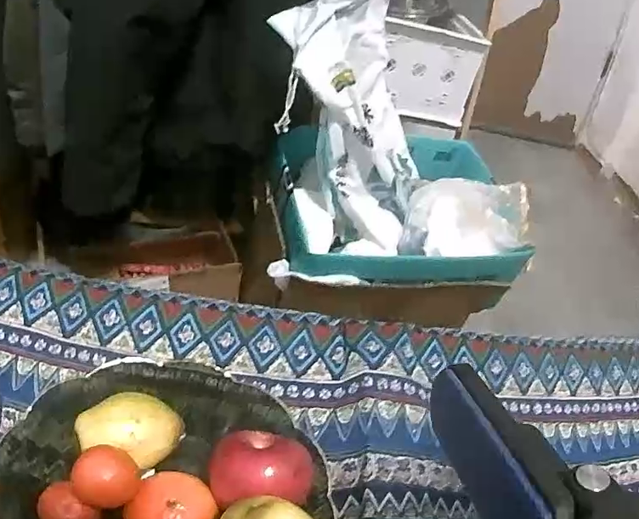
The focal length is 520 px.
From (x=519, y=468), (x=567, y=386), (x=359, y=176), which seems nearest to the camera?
(x=519, y=468)

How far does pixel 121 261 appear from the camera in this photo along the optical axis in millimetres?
802

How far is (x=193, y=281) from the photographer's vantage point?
809 millimetres

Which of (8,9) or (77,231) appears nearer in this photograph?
(8,9)

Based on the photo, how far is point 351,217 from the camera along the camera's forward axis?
0.690 meters

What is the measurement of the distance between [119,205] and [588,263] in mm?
1300

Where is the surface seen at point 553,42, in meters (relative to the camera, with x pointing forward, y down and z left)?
(1.638, -0.741, -0.883)

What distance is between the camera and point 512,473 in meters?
0.083

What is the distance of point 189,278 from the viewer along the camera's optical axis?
2.651 feet

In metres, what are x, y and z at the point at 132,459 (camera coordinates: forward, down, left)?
(0.319, 0.139, 0.121)

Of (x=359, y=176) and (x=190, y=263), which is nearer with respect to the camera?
(x=359, y=176)

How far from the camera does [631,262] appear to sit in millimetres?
1454

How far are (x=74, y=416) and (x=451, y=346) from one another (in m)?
0.355

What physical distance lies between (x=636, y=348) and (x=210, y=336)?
51.6 cm

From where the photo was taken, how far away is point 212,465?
33.8cm

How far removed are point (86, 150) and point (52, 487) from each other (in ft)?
1.303

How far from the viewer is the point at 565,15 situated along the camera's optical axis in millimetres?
1567
